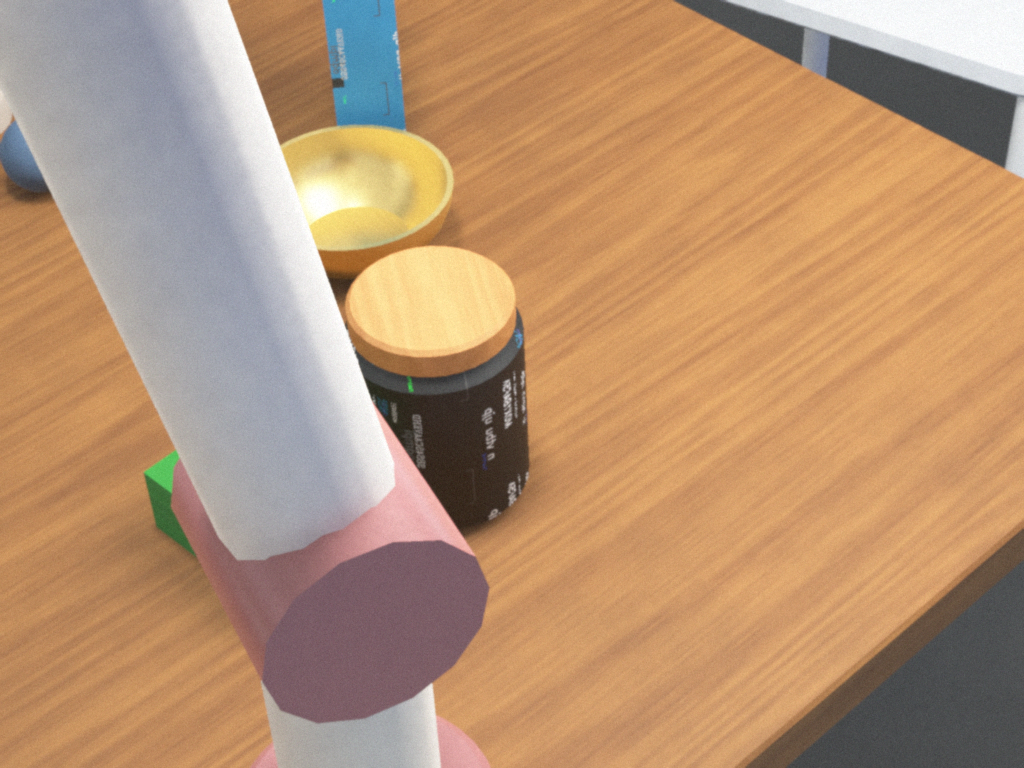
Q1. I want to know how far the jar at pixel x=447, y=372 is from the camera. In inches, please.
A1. About 30.4 inches

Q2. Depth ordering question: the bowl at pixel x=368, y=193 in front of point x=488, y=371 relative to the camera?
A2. No

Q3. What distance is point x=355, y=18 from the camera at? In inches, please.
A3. About 38.1 inches

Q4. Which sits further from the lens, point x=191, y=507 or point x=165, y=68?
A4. Point x=191, y=507

